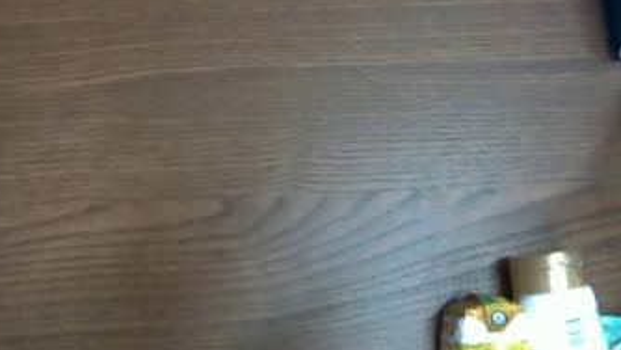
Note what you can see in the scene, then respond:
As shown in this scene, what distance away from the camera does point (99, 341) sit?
393mm

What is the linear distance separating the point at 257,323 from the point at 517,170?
210 mm

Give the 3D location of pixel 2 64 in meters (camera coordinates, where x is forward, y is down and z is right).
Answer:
(0.429, -0.072, -0.204)

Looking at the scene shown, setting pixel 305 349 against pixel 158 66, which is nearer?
pixel 305 349

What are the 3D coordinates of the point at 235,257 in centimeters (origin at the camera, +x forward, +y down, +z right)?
(40.5, 5.6, -5.0)

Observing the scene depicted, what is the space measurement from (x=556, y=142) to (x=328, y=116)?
0.540 feet

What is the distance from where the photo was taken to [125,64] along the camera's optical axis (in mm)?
430

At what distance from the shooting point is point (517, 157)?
423 mm

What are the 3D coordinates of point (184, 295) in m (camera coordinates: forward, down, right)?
(0.400, 0.080, -0.082)

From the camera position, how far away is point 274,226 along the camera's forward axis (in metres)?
0.410

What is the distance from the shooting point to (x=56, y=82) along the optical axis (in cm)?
42.7

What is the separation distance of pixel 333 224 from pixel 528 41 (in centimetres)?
19.6

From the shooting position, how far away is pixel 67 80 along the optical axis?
0.428 metres

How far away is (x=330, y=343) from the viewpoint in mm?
395

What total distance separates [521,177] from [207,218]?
0.721 feet

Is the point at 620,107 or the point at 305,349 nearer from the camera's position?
the point at 305,349

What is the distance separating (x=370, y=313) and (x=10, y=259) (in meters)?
0.238

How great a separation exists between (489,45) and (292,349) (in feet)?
0.839

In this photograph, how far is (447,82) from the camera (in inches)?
17.02

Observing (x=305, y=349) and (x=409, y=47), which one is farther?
(x=409, y=47)

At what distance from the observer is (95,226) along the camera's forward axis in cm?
40.8
